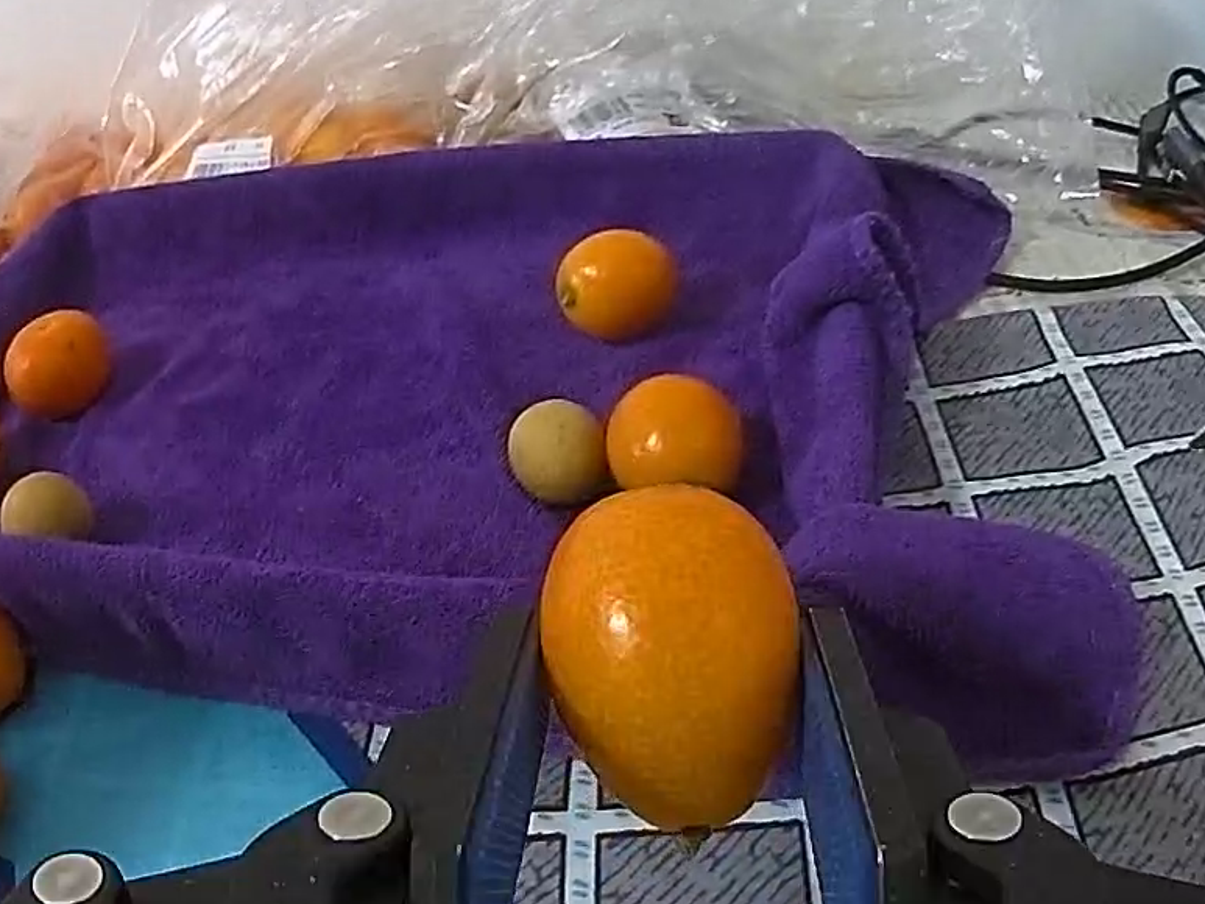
[request] Say the towel at (x=317, y=522) is blown leftward. Does it drift toward the edge or the middle of the image?
A: the middle B: the edge
[reply] B
[request] Suppose a depth sensor's output is colored so far things are bright and near things are dark. Which of the smaller round fruit at (x=558, y=444) or the little fruit at (x=663, y=607) shows up brighter?
A: the smaller round fruit B: the little fruit
[reply] A
